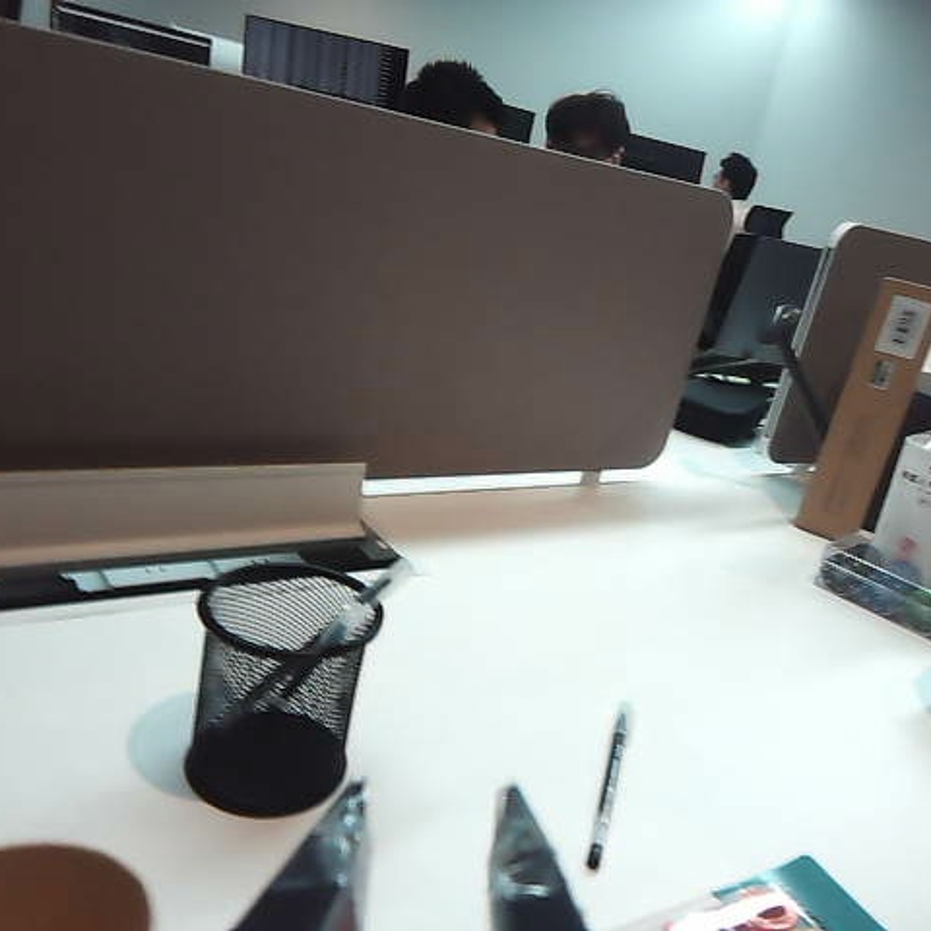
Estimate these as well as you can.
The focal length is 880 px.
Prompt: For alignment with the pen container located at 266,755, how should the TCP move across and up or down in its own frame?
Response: To line the gripper up with the pen container located at 266,755 in its own frame, it should move 0.116 m to the left and 0.251 m down.

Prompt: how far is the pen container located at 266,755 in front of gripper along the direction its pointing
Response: The remaining forward travel before the fingers are even with the pen container located at 266,755 is 0.242 m.

